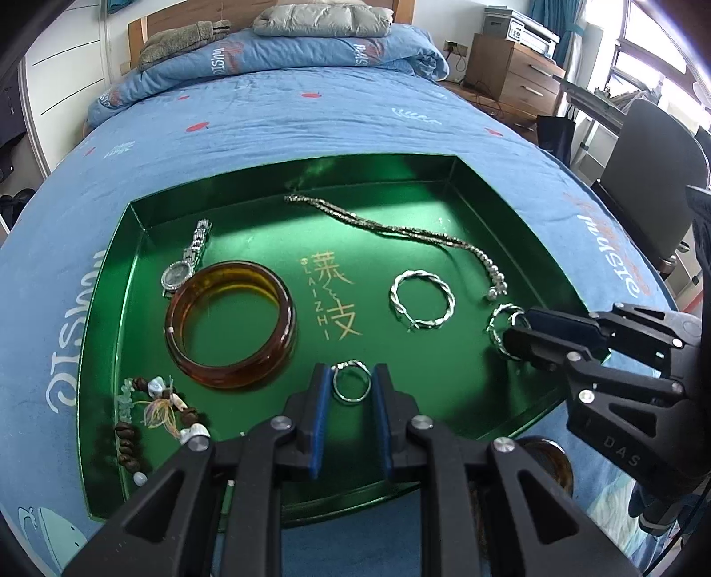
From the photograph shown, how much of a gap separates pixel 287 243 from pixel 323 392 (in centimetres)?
11.6

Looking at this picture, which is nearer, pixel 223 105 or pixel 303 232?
pixel 303 232

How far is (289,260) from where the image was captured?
172 millimetres

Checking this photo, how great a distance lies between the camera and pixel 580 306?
13.6 centimetres

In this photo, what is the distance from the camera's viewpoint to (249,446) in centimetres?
6.4

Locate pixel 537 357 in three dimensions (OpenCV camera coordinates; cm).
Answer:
(9.4, 3.0, 11.3)

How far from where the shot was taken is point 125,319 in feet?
0.439

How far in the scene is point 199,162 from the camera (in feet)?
0.836

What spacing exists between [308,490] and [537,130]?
1.896m

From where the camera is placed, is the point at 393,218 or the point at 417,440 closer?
the point at 417,440

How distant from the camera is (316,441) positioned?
7.2cm

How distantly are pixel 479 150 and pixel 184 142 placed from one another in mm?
447

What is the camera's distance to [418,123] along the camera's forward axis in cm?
39.1

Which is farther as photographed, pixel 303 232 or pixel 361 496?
pixel 303 232

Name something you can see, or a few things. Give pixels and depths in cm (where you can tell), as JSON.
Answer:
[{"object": "blue bedspread", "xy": [356, 116], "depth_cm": 37.4}, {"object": "amber bangle", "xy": [231, 324]}, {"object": "shallow green tray", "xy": [107, 320]}]

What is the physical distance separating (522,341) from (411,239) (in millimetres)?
106

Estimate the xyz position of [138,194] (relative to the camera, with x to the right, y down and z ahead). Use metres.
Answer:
(-0.236, -0.116, 0.216)

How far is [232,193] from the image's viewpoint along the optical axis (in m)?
0.192
